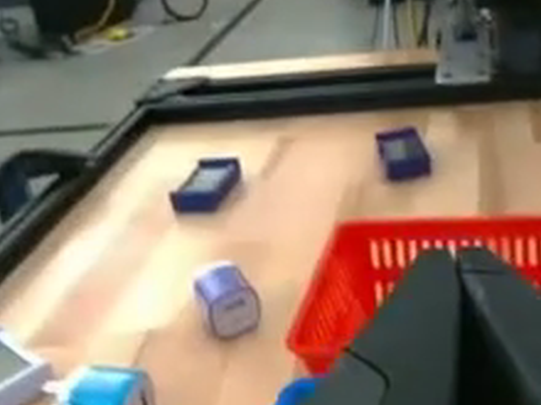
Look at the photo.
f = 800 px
Q: Which is farther away in this picture, the spot at x=28, y=92 or the spot at x=402, y=133?
A: the spot at x=28, y=92
Q: distance camera the spot at x=438, y=187
A: about 57.3 cm
Q: Estimate how far from the lens the spot at x=431, y=305 is.
A: about 8.4 cm
Q: the depth at the spot at x=151, y=261?
A: about 55.3 cm
Q: How far away does the spot at x=197, y=354 sit from the point where this was shot?
A: about 45.1 cm
Q: How far away does the spot at x=38, y=136 sit from the point where this was shot?
A: about 321.7 cm
Q: Q: distance between the spot at x=438, y=187 and the spot at x=151, y=261?
A: about 20.8 cm
Q: What's the distance between the spot at x=38, y=136 and the spot at x=431, y=305?
A: about 327.2 cm
